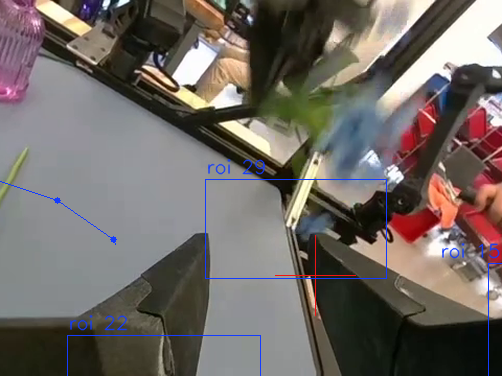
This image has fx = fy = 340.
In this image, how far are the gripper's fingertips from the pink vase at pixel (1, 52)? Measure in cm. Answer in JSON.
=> {"result_cm": 38.9}
